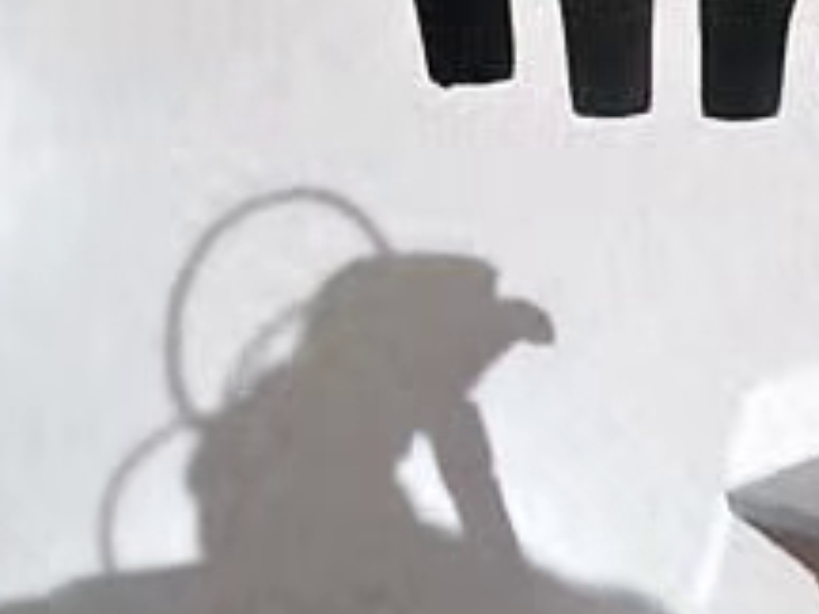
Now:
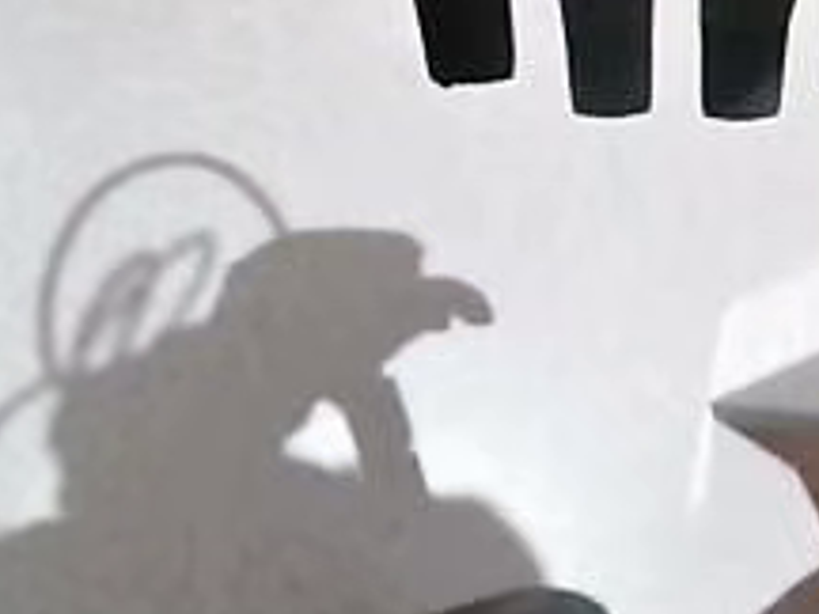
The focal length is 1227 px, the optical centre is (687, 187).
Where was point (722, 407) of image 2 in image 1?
[738, 498]
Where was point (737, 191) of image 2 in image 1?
[774, 268]
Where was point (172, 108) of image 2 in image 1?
[199, 145]
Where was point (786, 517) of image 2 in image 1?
out of view
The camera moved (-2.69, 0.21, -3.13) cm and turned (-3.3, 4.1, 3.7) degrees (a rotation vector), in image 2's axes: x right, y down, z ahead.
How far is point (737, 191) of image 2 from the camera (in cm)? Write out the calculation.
In image 1: (774, 268)
Lens distortion: small
Corrected for the turn = (774, 268) rotated by (3.3, -4.1, -3.7) degrees = (689, 194)
Shift in x = 689 - 737 = -48 px
Pixels from centre = 689 - 687 = 2 px
Depth = (focal length * move right - pixels from centre * move ahead) / shift = (1227 * (-2.69) - 2 * (-3.13)) / (-48) = (-3300.63 - (-6.26)) / (-48) = -3294.37 / (-48) = 68.6 cm
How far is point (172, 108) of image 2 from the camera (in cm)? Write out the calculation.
In image 1: (199, 145)
Lens distortion: small
Corrected for the turn = (199, 145) rotated by (3.3, -4.1, -3.7) degrees = (88, 107)
Shift in x = 88 - 172 = -84 px
Pixels from centre = 88 - 687 = -599 px
Depth = (focal length * move right - pixels from centre * move ahead) / shift = (1227 * (-2.69) - (-599) * (-3.13)) / (-84) = (-3300.63 - 1874.87) / (-84) = -5175.5 / (-84) = 61.6 cm
